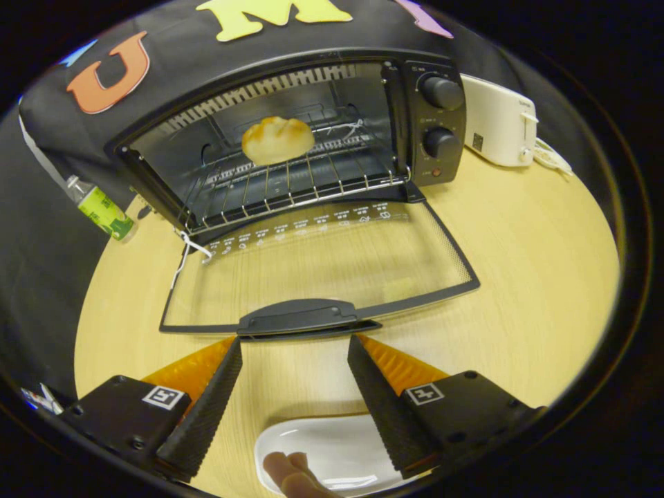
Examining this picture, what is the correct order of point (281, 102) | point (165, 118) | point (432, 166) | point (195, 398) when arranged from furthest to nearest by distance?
point (281, 102), point (432, 166), point (165, 118), point (195, 398)

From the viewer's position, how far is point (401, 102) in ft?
0.455

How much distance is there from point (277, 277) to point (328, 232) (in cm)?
7.2

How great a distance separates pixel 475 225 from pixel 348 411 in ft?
0.758

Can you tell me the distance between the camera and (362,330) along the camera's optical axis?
15.5 cm

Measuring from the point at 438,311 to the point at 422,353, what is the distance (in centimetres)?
4.1

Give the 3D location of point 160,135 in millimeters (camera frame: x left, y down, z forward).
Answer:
(177, -148, 164)

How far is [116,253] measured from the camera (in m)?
0.301

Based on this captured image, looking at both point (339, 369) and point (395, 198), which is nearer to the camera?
point (339, 369)

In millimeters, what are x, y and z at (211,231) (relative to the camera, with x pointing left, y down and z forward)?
(132, -24, 225)

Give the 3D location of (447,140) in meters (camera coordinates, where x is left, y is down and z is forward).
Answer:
(-0.109, -0.111, 0.161)

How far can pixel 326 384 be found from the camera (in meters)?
0.142

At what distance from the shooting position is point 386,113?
0.164 m

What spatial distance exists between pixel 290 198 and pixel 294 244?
0.056 m

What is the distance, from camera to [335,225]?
23.5 centimetres

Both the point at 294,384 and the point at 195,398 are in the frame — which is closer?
the point at 195,398

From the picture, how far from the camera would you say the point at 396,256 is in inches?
7.91

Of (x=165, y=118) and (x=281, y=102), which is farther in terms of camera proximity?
(x=281, y=102)

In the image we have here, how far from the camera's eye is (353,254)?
0.210m

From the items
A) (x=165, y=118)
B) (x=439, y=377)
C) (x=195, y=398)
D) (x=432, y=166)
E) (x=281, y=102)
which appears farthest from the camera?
(x=281, y=102)

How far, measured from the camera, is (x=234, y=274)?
0.217 m

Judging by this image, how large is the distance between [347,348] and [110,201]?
0.482m

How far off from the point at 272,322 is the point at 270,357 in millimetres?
49
